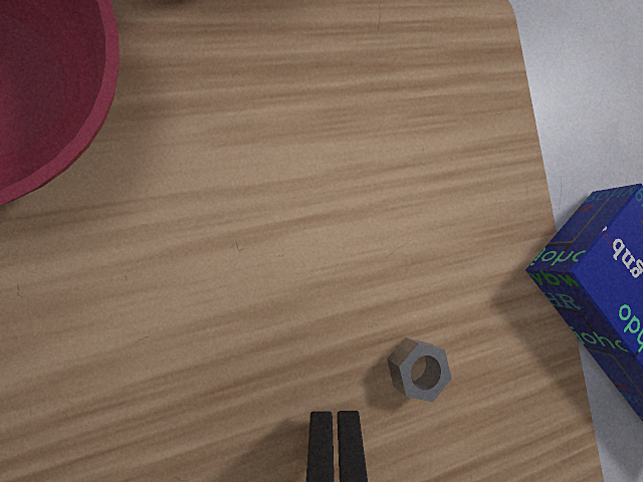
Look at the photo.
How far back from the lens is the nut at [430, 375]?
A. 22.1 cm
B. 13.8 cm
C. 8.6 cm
B

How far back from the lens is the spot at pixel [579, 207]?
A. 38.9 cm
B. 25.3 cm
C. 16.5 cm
C

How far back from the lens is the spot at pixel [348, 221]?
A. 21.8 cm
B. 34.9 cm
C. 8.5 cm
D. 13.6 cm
D

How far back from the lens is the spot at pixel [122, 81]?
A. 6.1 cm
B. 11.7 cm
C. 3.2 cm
B

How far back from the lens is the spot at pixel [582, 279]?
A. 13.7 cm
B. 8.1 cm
A

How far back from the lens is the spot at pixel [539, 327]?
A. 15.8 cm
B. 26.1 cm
A

